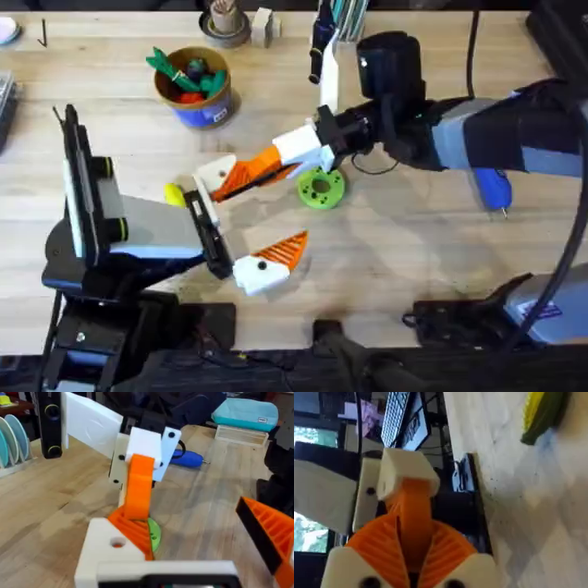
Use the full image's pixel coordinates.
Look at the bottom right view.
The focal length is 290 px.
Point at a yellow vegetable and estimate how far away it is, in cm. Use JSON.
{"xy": [547, 404], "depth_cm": 28.3}
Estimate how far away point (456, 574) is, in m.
0.15
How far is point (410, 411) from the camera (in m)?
0.88
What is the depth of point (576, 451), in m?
0.27
